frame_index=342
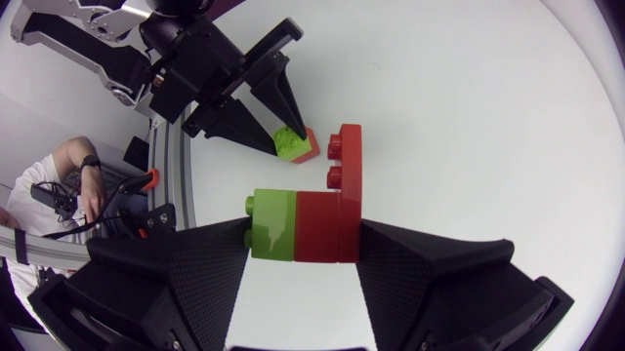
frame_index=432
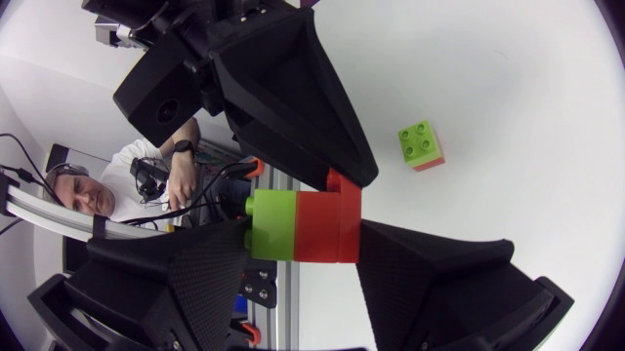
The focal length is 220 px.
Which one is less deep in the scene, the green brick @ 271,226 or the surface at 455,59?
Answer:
the green brick @ 271,226
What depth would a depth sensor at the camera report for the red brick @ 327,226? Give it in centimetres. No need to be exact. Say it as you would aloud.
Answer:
eleven centimetres
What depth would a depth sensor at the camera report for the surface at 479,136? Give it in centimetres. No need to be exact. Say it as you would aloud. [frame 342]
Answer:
nineteen centimetres
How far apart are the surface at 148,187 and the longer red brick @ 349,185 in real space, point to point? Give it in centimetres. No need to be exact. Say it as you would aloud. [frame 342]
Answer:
thirty-three centimetres
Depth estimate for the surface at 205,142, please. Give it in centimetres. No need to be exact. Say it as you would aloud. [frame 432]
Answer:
one hundred thirty-six centimetres
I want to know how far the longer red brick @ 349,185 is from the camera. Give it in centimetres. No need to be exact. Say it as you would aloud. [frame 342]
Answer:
eleven centimetres
